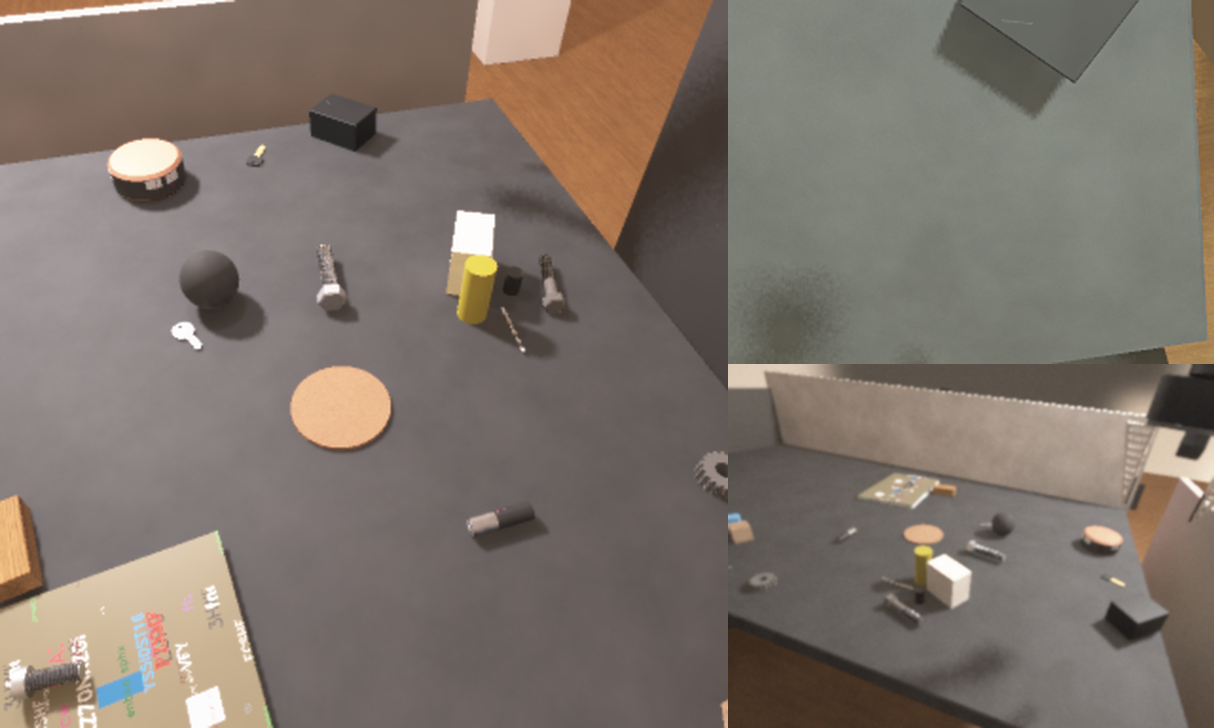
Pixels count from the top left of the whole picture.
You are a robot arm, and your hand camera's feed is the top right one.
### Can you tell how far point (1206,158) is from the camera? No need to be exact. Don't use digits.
one hundred three centimetres

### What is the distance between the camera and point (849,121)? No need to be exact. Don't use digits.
twenty-nine centimetres

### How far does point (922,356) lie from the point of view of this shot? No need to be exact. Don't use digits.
thirty-six centimetres

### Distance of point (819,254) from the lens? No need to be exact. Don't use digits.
thirty-three centimetres

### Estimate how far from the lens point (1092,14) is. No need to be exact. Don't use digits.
twenty-two centimetres

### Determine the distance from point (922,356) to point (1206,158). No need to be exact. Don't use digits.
eighty-one centimetres

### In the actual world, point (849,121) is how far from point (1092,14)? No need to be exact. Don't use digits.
twelve centimetres

